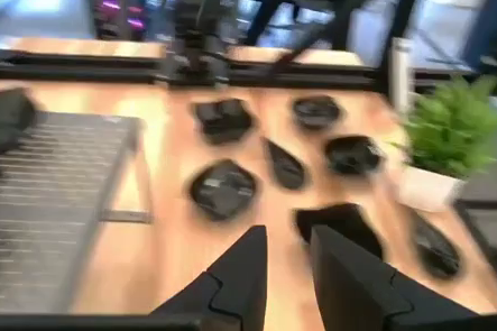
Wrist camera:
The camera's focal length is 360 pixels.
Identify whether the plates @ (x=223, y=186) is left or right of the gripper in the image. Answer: left
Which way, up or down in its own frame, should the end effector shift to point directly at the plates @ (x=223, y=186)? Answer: down
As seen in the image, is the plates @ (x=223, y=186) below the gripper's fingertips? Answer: no
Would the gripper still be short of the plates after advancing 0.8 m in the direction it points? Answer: no
